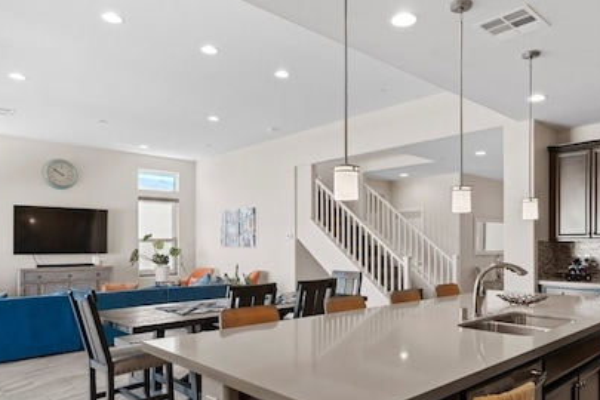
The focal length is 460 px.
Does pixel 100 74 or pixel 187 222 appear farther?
pixel 187 222

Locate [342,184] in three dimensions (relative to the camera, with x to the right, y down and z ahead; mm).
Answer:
(257, -84, 2649)

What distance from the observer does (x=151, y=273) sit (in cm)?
1046

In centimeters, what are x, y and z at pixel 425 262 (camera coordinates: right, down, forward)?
(199, 99, 694)

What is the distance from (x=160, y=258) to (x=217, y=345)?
7927mm

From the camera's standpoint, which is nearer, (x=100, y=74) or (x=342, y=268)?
(x=100, y=74)

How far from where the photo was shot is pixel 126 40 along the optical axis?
470cm

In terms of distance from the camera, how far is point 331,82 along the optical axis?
5.57 metres

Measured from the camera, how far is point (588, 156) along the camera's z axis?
485cm

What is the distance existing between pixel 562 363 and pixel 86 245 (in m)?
9.39

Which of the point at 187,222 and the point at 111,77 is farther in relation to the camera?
the point at 187,222

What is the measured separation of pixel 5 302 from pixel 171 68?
313 cm

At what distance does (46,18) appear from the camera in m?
4.35

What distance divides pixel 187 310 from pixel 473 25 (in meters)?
3.27

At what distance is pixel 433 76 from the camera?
12.5 ft

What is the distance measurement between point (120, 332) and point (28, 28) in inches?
140

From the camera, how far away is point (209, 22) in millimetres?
4268

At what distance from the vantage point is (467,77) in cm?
382

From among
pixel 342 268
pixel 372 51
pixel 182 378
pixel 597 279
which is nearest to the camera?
pixel 372 51

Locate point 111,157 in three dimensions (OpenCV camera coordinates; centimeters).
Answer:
(-384, -82, 1021)

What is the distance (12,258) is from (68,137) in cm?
246

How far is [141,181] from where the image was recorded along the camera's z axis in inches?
418

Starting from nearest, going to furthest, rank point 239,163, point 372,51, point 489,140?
point 372,51
point 489,140
point 239,163
